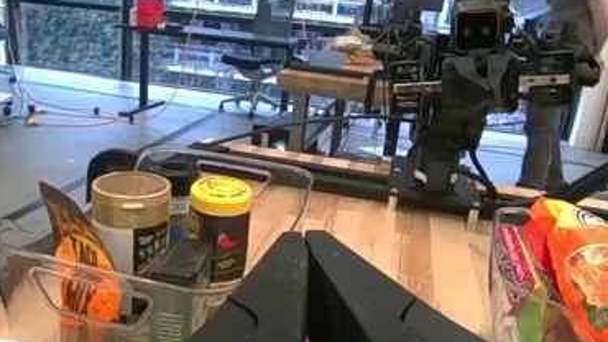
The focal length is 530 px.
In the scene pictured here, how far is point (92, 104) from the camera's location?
185.15 inches

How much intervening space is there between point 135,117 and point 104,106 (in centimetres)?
43.0

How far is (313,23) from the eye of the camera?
172.90 inches

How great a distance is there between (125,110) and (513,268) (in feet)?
15.320

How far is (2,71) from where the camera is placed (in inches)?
191.44

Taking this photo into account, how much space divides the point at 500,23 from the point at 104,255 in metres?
0.460

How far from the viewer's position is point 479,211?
73.4cm

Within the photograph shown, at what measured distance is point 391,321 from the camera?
2.74 inches

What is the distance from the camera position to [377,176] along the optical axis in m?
0.820

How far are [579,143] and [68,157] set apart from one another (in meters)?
3.554

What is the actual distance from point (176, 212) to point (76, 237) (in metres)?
0.109

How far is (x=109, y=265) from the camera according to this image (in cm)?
32.6

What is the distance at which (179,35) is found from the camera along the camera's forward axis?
432.7 cm

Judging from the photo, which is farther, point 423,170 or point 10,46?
point 10,46

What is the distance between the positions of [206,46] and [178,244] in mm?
4676

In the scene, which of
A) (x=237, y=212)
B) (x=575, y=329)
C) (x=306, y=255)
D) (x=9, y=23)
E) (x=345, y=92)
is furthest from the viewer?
(x=9, y=23)

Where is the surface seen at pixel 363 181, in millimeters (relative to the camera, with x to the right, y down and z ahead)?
(87, 16, 798)

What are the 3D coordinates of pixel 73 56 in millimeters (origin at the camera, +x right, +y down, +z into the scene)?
(-2243, -1108, 4971)

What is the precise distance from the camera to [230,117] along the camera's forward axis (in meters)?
4.614

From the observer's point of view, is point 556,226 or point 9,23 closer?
point 556,226

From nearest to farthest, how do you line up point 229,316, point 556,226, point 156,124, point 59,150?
point 229,316 < point 556,226 < point 59,150 < point 156,124

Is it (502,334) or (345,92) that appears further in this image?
(345,92)

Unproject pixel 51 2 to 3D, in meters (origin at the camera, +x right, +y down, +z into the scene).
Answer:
(-2.392, -1.596, 4.821)
